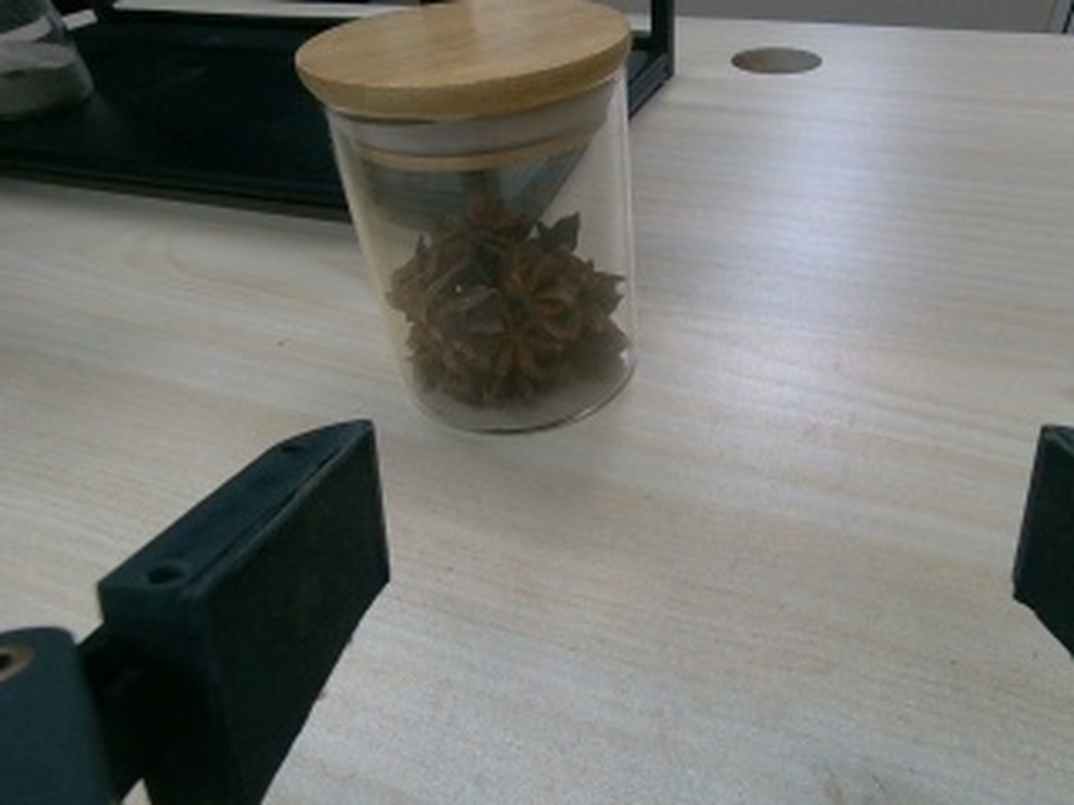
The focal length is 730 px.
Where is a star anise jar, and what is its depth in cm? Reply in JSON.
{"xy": [471, 92], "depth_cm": 12.7}
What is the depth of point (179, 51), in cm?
42.2
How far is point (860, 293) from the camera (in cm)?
22.5
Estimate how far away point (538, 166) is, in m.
0.142
